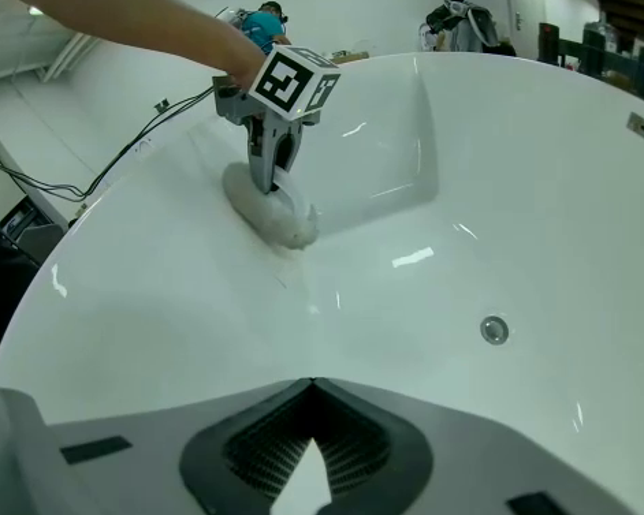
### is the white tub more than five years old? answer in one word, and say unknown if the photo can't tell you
unknown

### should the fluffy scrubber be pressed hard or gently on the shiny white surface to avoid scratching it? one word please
gently

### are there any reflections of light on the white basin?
yes, there are several bright glints on its glossy surface.

### Is it the point at (358, 369) or the point at (375, 265) that's farther from the camera?
the point at (375, 265)

